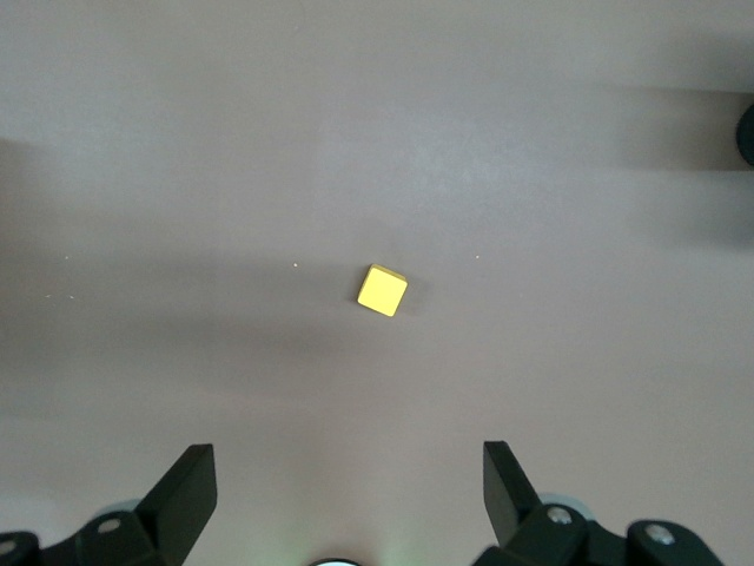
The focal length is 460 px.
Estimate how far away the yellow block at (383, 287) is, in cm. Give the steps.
True span ≈ 5.2 cm
Endpoints: (374, 309), (391, 271)
Apparent span = sqrt((391 - 374)^2 + (309 - 271)^2) = 42 px
Distance from the camera = focal length * true span / apparent span = 460 * 5.2 / 42 = 57.0 cm
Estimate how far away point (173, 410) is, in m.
0.66
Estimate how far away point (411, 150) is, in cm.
58.9
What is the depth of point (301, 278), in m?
0.62
